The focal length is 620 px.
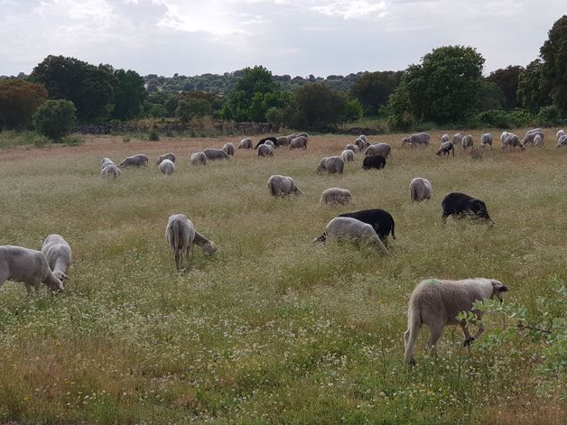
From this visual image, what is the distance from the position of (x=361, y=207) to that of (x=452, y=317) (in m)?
10.1

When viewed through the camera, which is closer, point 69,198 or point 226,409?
point 226,409

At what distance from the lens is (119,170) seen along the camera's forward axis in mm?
27581

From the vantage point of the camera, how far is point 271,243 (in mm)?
13620

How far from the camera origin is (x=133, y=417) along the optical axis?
594cm

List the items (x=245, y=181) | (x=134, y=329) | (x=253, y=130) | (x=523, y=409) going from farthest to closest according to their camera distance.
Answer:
(x=253, y=130), (x=245, y=181), (x=134, y=329), (x=523, y=409)

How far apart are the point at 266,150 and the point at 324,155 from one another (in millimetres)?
3667

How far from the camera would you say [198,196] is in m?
20.4

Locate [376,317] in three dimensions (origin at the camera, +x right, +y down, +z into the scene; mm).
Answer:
(1272, 1438, 8447)

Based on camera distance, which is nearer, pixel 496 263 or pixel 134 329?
pixel 134 329

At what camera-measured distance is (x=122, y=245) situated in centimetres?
1384

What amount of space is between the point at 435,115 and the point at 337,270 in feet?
138

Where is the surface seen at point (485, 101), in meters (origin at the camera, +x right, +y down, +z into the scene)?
(21.43, -11.79, 65.05)

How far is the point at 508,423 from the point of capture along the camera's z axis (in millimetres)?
5560

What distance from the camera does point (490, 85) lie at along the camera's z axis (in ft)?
237

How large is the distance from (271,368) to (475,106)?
46.8 m

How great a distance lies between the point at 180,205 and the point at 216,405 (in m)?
13.3

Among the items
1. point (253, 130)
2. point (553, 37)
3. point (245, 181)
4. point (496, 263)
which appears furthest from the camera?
point (253, 130)

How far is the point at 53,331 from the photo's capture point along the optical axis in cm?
810

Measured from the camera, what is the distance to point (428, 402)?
592cm

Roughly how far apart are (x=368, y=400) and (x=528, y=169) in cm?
1983

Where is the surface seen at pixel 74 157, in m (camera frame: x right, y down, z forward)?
(-12.14, -3.20, 36.19)

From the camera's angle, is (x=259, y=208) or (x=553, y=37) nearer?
(x=259, y=208)
